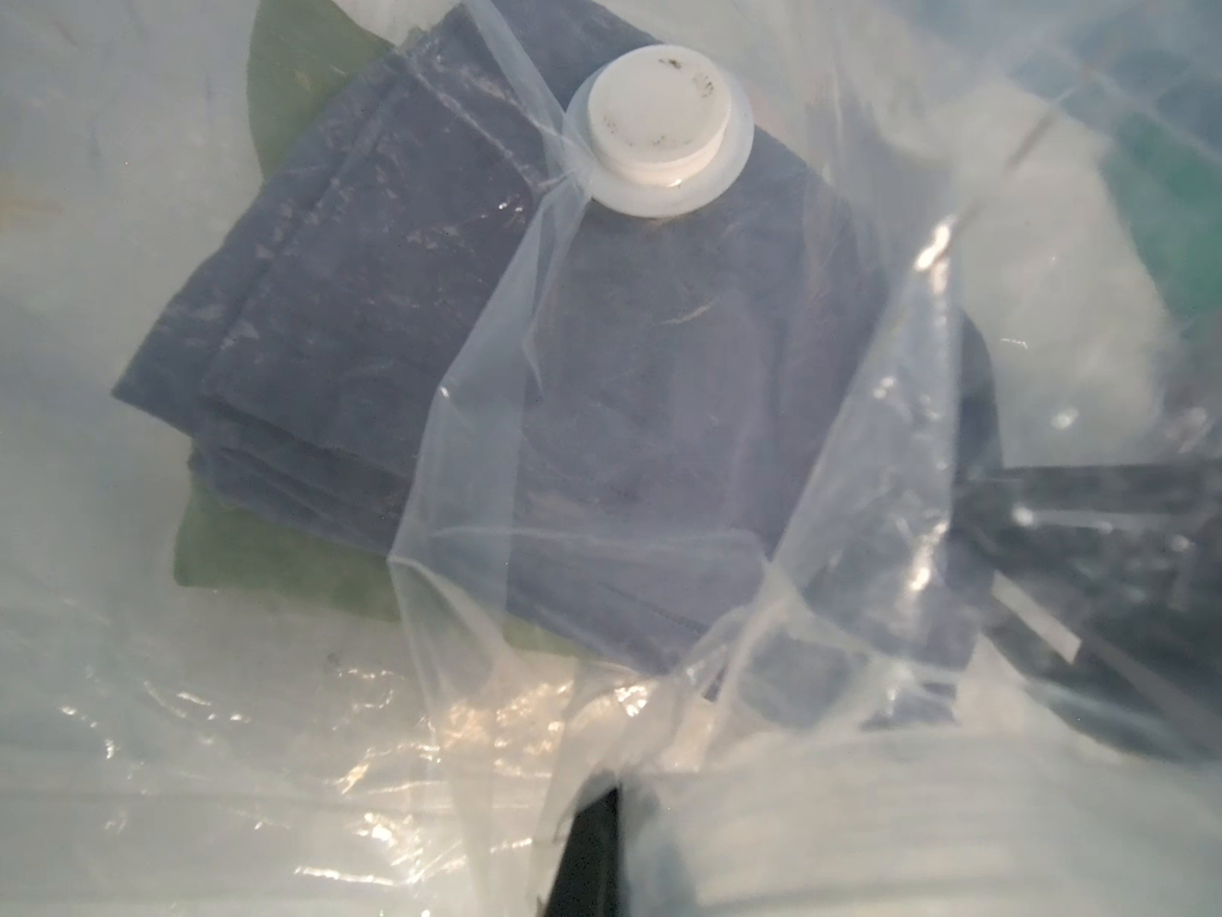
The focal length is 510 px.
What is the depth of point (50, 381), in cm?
13.2
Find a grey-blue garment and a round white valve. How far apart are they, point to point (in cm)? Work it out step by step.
Grey-blue garment: pixel (706, 319), depth ≈ 14.7 cm
Round white valve: pixel (661, 116), depth ≈ 15.3 cm
Offset across the image ≈ 6.0 cm
Depth offset = 15.3 - 14.7 = 0.6 cm
Total distance = √(offset across the image² + depth offset²) = √(6.0² + 0.6²) = 6.0 cm
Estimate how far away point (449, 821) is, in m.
0.138
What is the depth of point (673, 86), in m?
0.155
